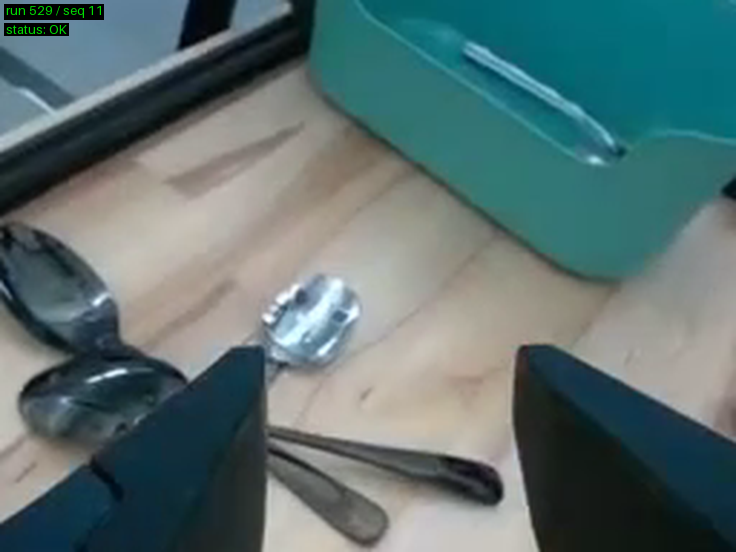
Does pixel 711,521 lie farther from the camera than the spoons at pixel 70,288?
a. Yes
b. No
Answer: b
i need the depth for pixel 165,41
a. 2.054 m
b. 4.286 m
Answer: a
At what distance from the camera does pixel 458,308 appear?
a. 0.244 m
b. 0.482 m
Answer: b
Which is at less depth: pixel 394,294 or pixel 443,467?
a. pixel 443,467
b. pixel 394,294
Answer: a
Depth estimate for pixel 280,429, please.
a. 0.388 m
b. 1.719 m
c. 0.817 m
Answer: a
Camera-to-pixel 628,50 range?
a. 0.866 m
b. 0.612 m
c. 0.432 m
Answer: b
